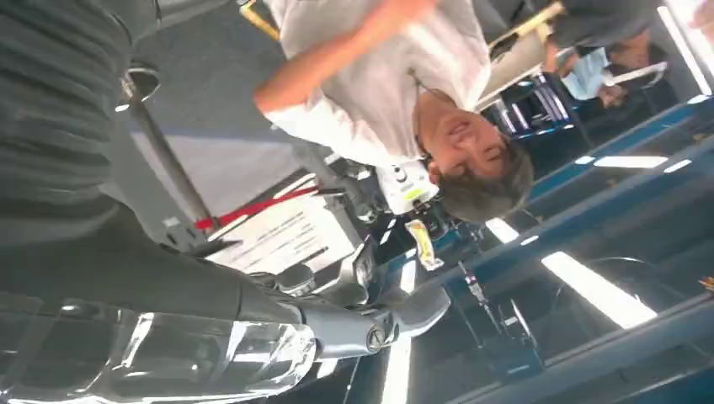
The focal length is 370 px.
Checking: how far is point (x=403, y=174) from my camera right now in centimeters? Leave out the unit. 200
How distant is point (x=403, y=174) from point (x=615, y=358) in centimeters? Leave out the unit. 149
Calculate the distance from point (x=697, y=322) to point (x=180, y=179). Report lengths in centimeters. Leave out the unit. 271
How far would I have to move to get from point (x=656, y=344) to point (x=510, y=324) in a straight line in centimeters? Leave out the unit. 73
Is point (x=615, y=358) out past 100 cm from the camera? Answer yes or no. yes
